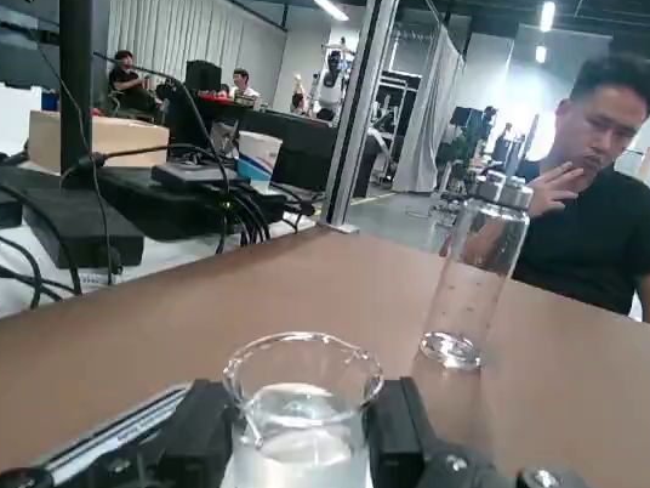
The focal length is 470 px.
1. how far away is the black shirt at (604, 220) from the camera in this shot
1.103 m
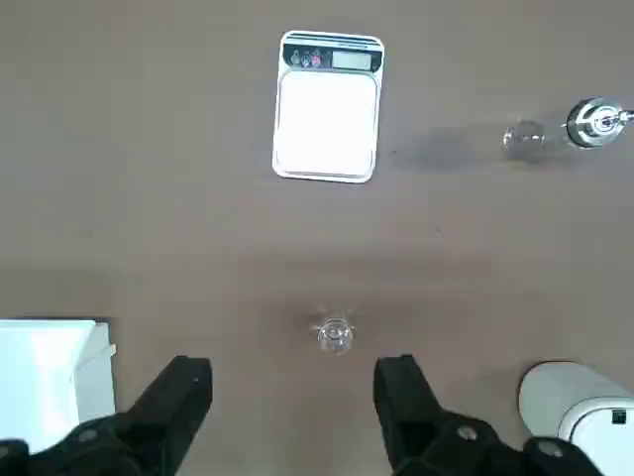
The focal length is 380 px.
2. how far away is the spot at (133, 378) from the camera in this shot
0.637 m
